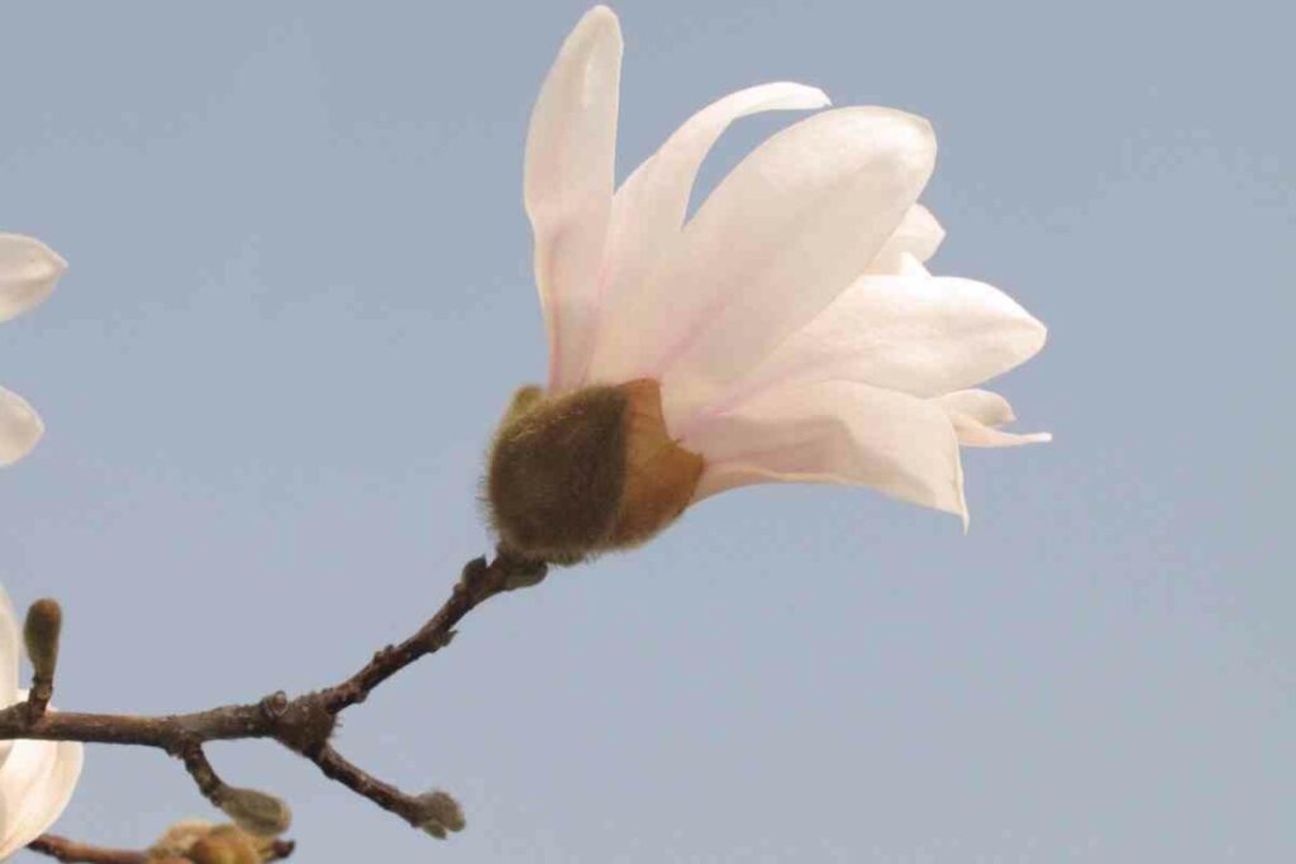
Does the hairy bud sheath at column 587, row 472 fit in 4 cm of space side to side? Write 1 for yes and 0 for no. 1
